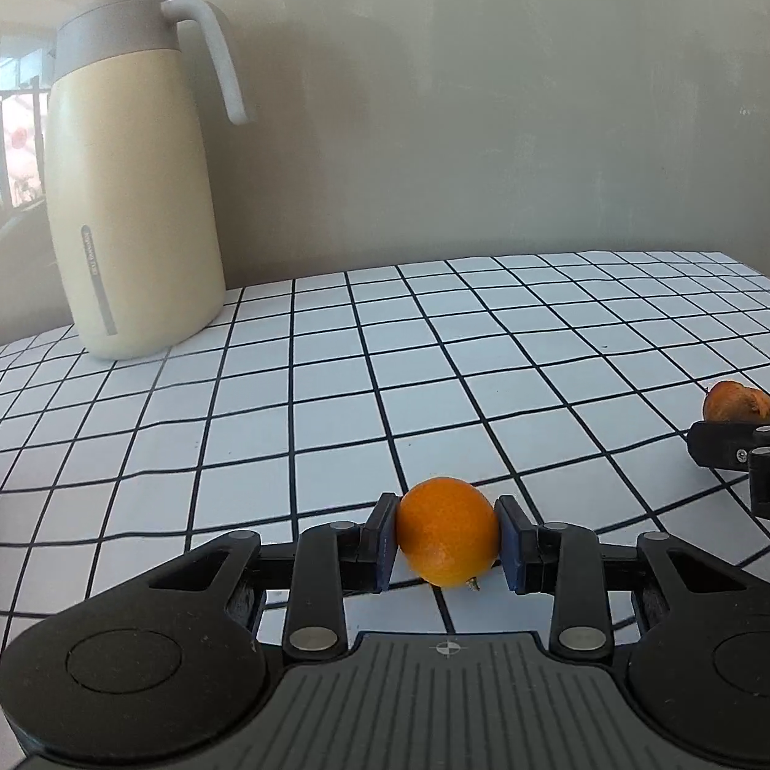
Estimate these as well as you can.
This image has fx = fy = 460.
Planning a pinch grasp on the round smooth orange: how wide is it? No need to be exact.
30 mm
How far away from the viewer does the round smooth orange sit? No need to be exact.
126 mm
